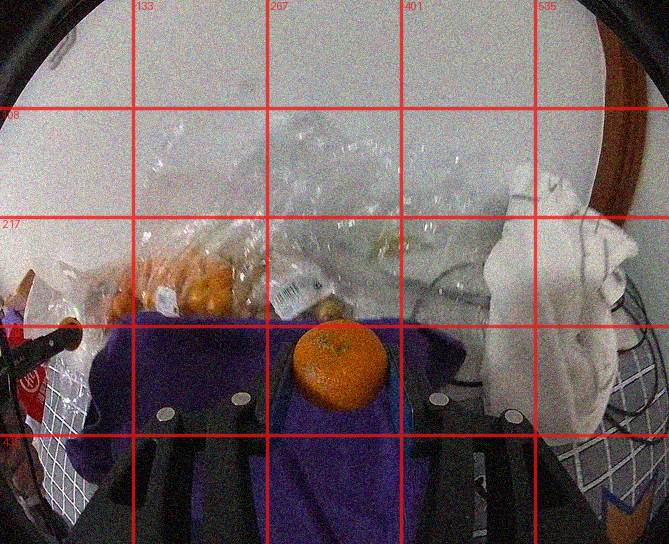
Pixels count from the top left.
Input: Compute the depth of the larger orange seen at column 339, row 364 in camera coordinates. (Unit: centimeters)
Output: 9.8
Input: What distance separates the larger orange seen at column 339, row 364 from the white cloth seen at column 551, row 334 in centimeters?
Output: 13.0
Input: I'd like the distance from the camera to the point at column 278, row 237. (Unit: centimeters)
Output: 25.1
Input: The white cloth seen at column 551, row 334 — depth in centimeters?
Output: 11.6
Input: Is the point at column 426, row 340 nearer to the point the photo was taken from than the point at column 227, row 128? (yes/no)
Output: Yes.
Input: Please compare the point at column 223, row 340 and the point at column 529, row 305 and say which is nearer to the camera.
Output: point at column 529, row 305
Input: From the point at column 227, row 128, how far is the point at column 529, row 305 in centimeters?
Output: 32.9
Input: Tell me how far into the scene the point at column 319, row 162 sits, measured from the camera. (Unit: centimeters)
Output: 23.2
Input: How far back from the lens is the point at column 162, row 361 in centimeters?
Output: 22.8
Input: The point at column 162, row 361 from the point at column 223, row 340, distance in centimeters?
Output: 9.6
